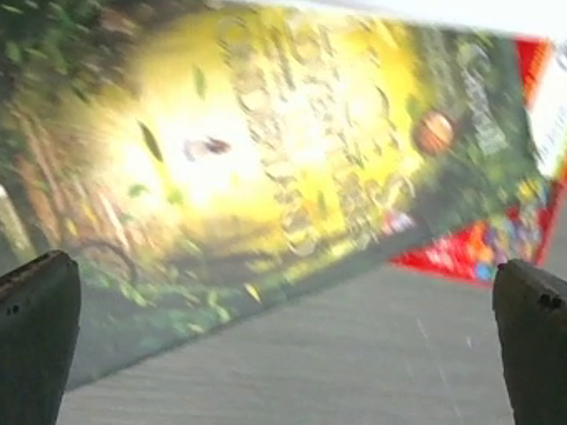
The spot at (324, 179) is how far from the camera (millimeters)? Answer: 279
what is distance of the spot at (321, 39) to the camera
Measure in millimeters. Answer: 263
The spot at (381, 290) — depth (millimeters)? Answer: 339
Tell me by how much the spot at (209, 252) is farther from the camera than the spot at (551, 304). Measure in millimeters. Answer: 161
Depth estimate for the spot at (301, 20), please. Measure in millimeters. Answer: 259
